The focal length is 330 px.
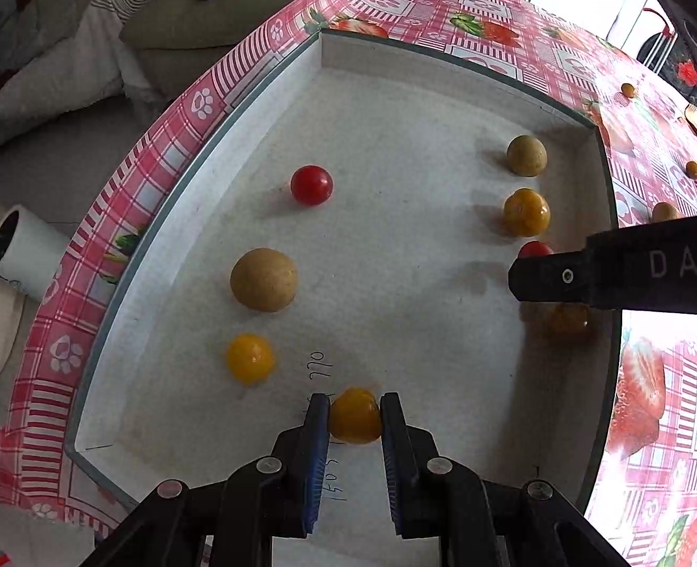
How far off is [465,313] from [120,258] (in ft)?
0.551

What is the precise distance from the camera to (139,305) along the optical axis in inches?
4.97

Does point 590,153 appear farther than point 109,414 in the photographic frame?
Yes

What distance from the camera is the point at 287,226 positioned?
6.20 inches

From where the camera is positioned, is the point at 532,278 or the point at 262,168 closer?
the point at 532,278

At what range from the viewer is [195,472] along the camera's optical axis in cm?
11.5

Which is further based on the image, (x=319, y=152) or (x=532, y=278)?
(x=319, y=152)

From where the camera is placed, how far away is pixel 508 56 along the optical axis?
0.248m

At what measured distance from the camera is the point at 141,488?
97 millimetres

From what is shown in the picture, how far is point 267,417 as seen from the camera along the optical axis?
12.4 cm

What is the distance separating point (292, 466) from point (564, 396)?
13.0cm

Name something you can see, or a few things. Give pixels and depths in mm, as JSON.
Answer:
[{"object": "yellow tomato", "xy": [355, 415], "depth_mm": 108}, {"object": "shallow white tray", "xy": [225, 179], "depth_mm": 165}]

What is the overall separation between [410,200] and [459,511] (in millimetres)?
142

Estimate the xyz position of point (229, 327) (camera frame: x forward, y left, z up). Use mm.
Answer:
(139, 53, -19)

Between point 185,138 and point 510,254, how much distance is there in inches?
7.29

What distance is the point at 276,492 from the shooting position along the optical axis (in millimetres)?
68

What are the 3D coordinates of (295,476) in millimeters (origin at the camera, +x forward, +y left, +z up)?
(71, 14, -48)

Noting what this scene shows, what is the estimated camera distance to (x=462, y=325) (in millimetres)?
139
